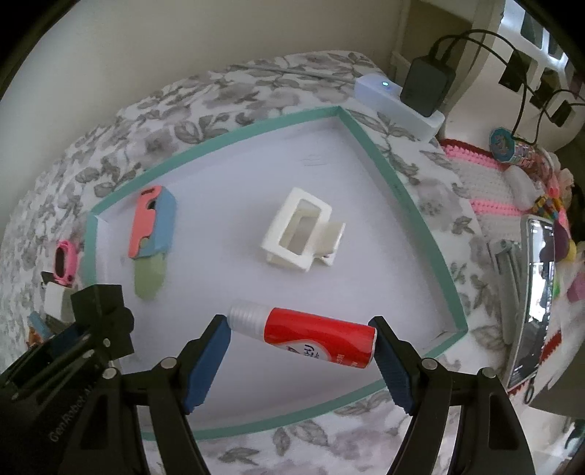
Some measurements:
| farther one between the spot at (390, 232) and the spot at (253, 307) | spot at (390, 232) |
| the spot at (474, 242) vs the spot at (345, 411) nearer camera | spot at (345, 411) |
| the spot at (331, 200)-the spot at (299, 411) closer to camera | spot at (299, 411) |
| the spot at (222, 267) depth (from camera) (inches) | 7 |
